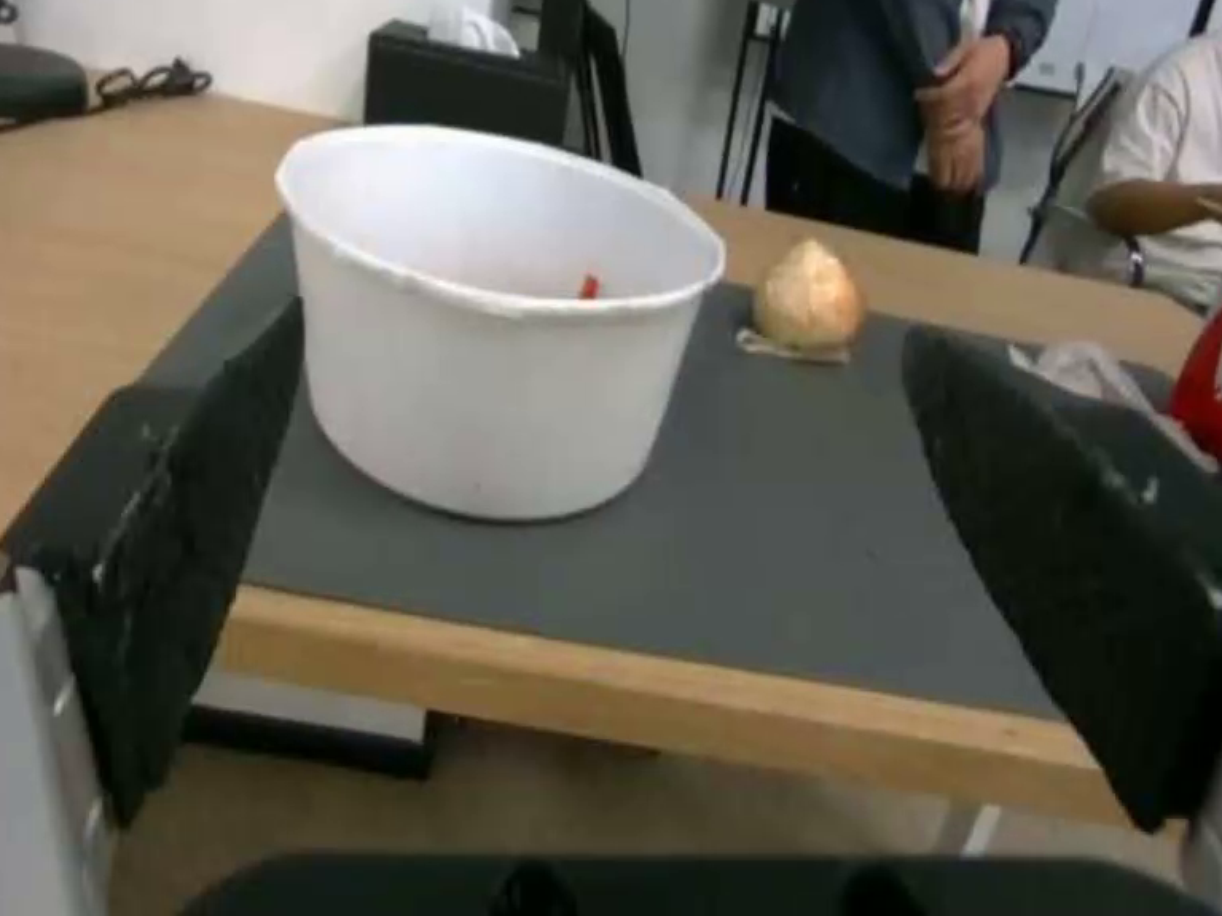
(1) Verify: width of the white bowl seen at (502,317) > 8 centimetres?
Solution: Yes
